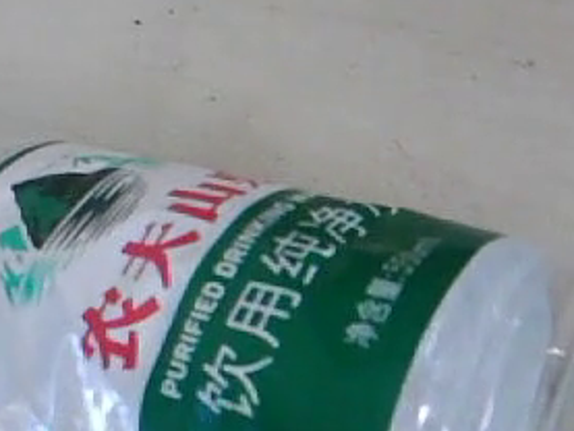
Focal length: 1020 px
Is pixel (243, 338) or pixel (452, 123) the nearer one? Pixel (243, 338)
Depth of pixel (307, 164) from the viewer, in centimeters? About 22.3 centimeters
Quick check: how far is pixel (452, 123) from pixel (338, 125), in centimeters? About 2.6 centimeters
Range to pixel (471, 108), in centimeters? About 20.9 centimeters
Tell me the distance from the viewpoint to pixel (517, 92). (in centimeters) About 20.5 centimeters
